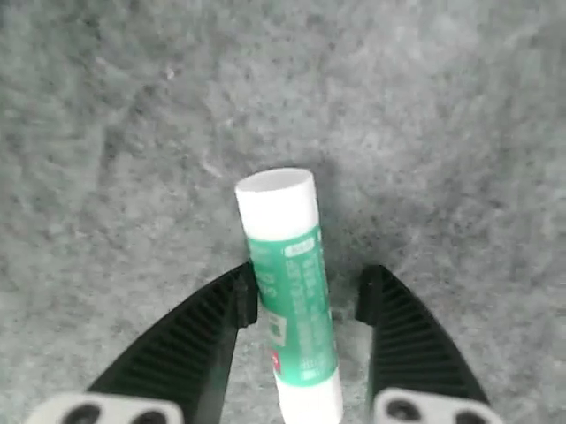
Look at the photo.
### Give me the depth of the point at <434, 32>.
a) 3.9 inches
b) 7.6 inches
a)

### Which one is deeper in the image, the point at <382, 409> or the point at <199, 309>?
a) the point at <382, 409>
b) the point at <199, 309>
b)

### What's the camera depth reading for the point at <142, 315>?
a) 5.0 inches
b) 18.6 inches
c) 35.6 inches
d) 9.7 inches
a)

### What is the direct line distance between the point at <226, 272> and the point at <434, 32>?
a) 13.3 inches
b) 8.4 inches
c) 5.3 inches
d) 3.3 inches
d)

### i need the depth for the point at <179, 41>
a) 2.0 inches
b) 1.0 inches
c) 3.9 inches
c)

### what's the real distance the point at <142, 315> to the point at <199, 309>
a) 1.4 inches
b) 2.8 inches
c) 0.7 inches
a)

### Where along the depth axis is the point at <226, 272>, counting from the camera?
a) 2.2 inches
b) 4.6 inches
c) 9.4 inches
d) 1.1 inches
b)

